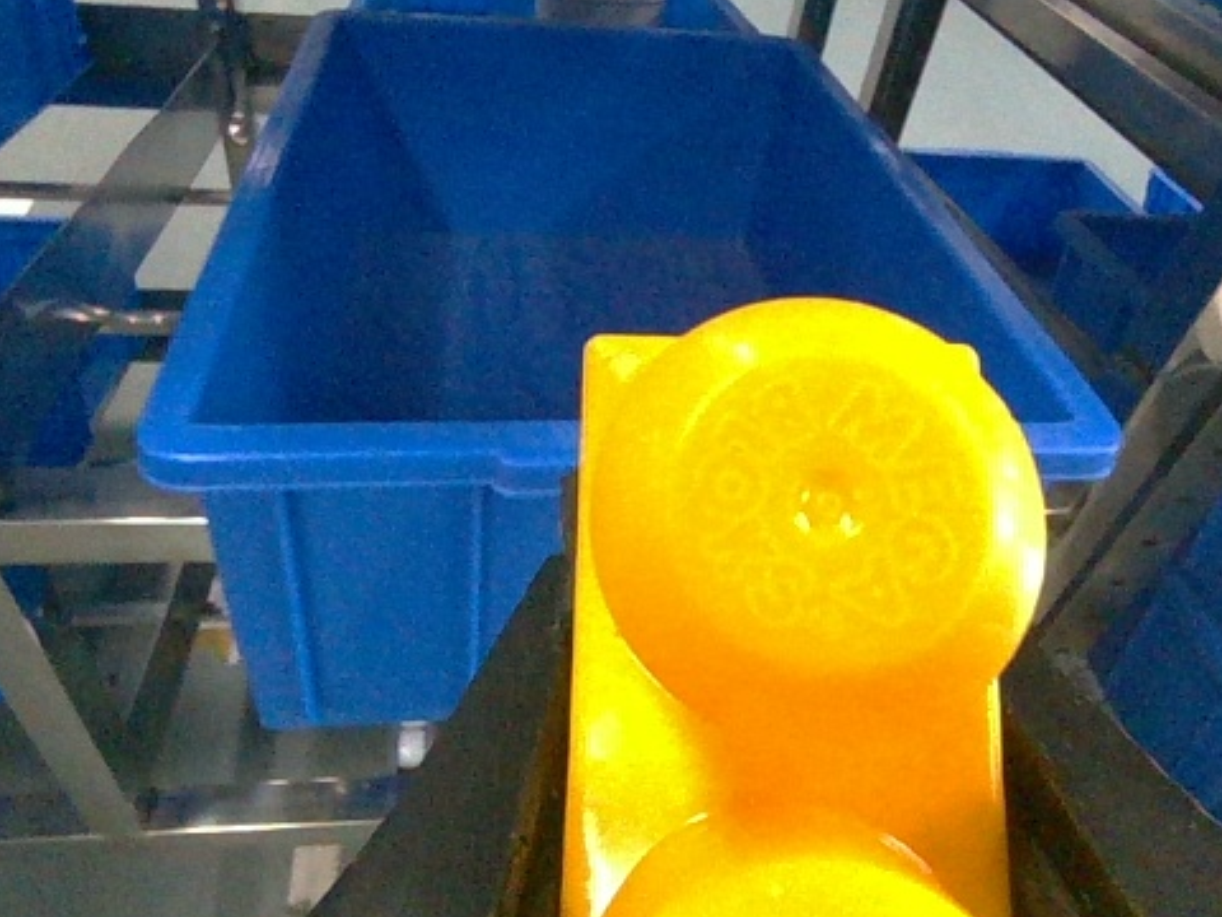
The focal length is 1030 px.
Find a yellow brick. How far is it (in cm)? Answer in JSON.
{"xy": [808, 627], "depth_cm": 6.3}
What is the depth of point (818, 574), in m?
0.063
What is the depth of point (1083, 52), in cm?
84.7
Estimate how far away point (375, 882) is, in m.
0.061
